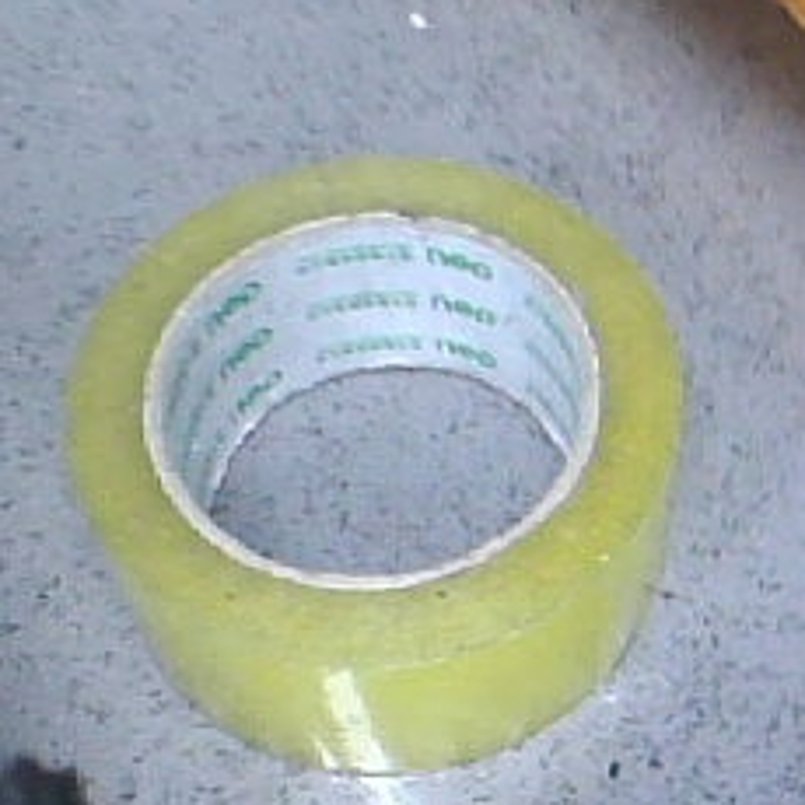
the tape at (348, 267) - width (cm): 10
distance camera to the tape at (348, 267) (cm): 34
